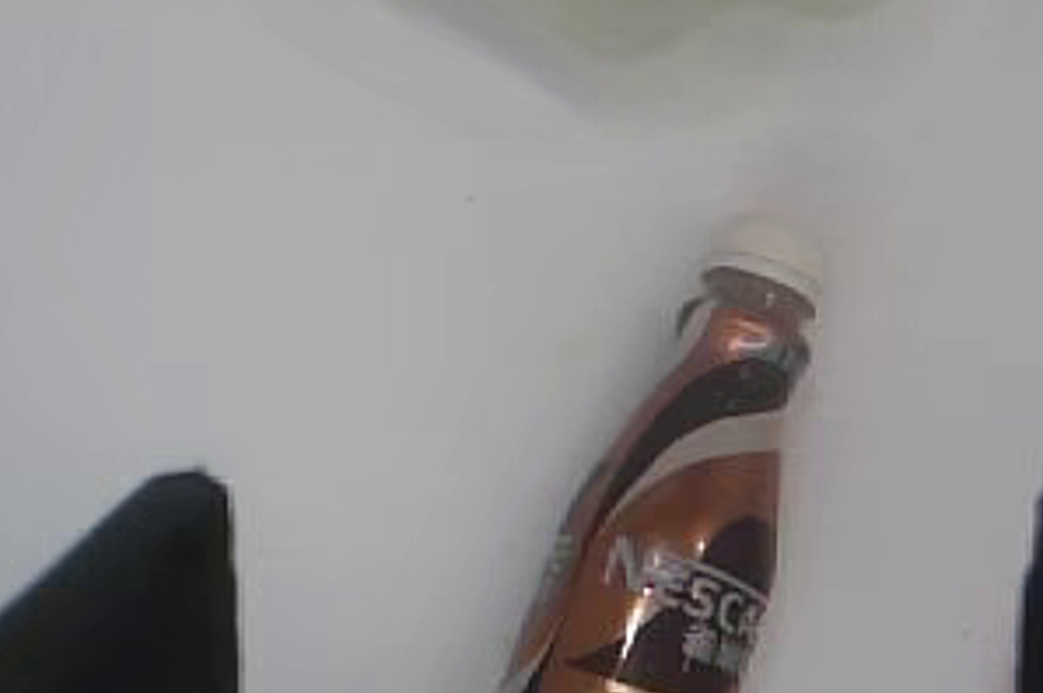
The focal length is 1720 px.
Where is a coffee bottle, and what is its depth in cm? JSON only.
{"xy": [656, 586], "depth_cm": 42.0}
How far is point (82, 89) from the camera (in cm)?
50.8
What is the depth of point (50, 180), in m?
0.50
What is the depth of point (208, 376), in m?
0.48
